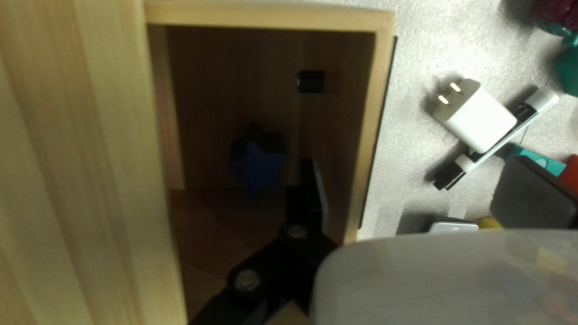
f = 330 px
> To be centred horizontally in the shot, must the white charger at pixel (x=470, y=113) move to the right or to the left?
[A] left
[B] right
A
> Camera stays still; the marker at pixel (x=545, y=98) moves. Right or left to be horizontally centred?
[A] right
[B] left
B
